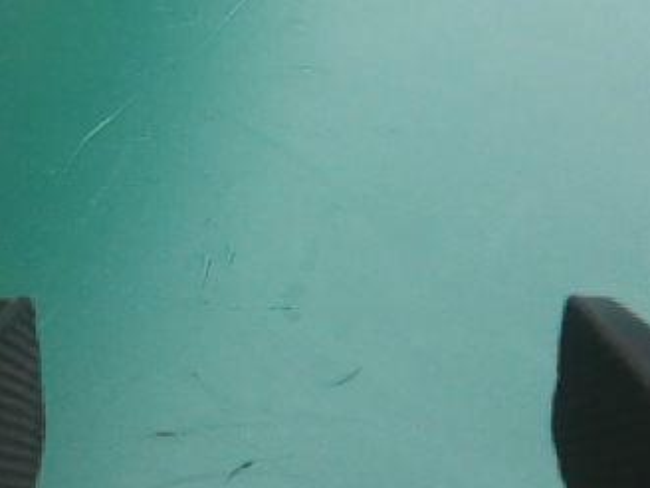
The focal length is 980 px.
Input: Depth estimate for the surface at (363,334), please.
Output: 25.1 centimetres
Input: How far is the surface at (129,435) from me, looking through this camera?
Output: 22.9 centimetres
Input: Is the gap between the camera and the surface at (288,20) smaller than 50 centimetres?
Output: yes
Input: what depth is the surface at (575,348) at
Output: 11.8 centimetres
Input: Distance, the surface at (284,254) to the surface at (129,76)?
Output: 8.0 centimetres
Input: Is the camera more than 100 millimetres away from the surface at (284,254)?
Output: yes
